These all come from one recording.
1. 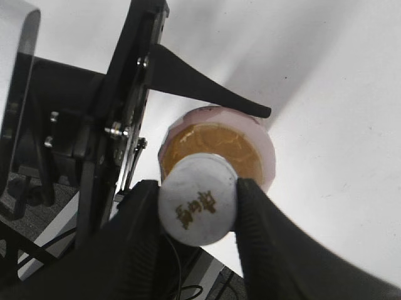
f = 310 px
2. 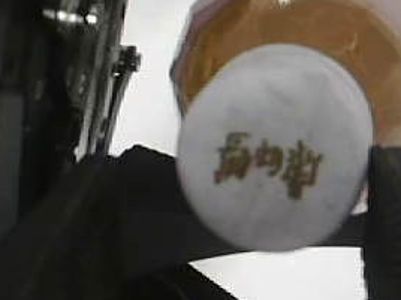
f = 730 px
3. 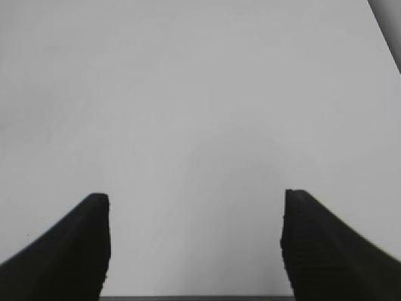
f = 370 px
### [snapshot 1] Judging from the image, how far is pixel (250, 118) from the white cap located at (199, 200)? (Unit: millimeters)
69 millimeters.

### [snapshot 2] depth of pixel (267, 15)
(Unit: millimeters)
151 millimeters.

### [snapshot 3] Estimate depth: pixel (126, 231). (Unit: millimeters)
369 millimeters.

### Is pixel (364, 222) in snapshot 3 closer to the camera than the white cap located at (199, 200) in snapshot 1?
No.

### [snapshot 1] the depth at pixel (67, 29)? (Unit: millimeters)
342 millimeters.

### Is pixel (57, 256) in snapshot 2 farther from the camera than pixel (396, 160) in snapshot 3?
No.

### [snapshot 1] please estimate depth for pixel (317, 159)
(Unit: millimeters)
311 millimeters.

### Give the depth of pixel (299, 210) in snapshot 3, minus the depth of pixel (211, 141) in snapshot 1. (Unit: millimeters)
-45 millimeters.

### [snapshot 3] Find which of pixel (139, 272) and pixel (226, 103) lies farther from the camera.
Pixel (226, 103).

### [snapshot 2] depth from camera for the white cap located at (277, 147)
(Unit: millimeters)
109 millimeters.

